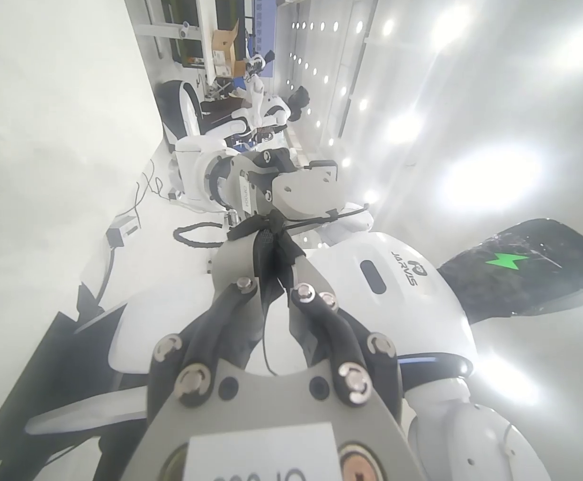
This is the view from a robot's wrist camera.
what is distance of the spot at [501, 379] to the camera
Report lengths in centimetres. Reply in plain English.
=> The distance from the camera to the spot at [501, 379] is 321 centimetres.
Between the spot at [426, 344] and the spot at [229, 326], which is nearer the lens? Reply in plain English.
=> Of the spot at [229, 326] and the spot at [426, 344], the shallower in depth is the spot at [229, 326].
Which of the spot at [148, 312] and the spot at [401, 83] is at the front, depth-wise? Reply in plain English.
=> From the camera's viewpoint, the closer of the spot at [148, 312] and the spot at [401, 83] is the spot at [148, 312].
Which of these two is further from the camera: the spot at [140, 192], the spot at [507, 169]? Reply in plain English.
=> As for the spot at [140, 192] and the spot at [507, 169], the farther away is the spot at [507, 169].
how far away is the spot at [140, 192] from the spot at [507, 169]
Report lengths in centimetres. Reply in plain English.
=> The estimated distance from the spot at [140, 192] to the spot at [507, 169] is 436 centimetres.
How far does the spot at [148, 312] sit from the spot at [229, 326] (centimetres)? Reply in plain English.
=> A straight line from the spot at [229, 326] to the spot at [148, 312] would be 41 centimetres long.
